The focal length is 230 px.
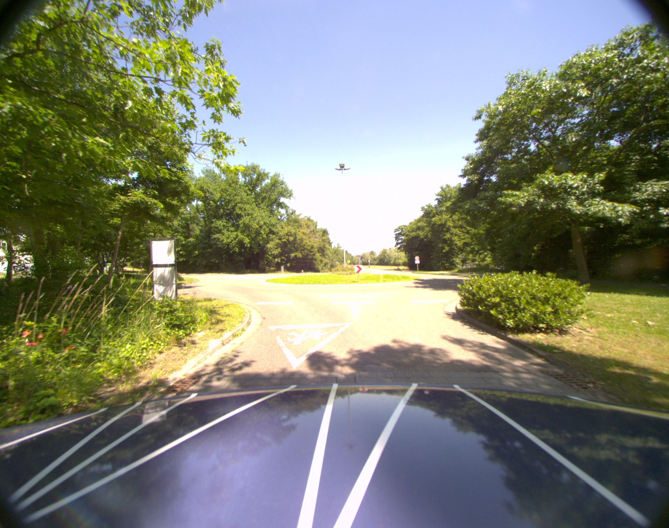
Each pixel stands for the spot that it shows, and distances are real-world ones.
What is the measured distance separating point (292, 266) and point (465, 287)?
111 ft

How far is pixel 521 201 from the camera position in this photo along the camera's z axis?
339 inches

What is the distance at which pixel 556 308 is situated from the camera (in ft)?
14.8

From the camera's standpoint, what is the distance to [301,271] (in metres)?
38.3

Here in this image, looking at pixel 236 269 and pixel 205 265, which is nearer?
pixel 236 269

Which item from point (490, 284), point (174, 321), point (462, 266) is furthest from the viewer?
point (462, 266)

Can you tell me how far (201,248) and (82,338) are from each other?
125 ft

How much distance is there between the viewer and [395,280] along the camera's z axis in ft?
58.3

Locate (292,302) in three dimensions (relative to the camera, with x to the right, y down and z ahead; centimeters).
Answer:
(-179, 147, 971)

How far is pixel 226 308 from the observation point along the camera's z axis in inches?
330

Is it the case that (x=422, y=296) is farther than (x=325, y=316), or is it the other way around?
(x=422, y=296)

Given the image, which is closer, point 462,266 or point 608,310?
point 608,310

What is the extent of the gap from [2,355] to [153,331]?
6.57 ft

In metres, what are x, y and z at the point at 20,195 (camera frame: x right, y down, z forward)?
(-4.98, -1.12, 3.70)

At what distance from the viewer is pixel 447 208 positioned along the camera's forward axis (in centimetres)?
1485

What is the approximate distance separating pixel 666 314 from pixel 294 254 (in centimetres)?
3521

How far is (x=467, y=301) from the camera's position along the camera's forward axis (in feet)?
19.0

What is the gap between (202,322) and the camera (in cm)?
573

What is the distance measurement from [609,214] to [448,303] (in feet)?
18.5

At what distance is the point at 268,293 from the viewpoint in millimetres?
12889

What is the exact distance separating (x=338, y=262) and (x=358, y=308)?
1411 inches

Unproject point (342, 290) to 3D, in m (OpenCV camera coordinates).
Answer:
(0.39, 1.32, 12.80)

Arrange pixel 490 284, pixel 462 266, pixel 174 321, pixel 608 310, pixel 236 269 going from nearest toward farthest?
pixel 174 321 < pixel 490 284 < pixel 608 310 < pixel 462 266 < pixel 236 269
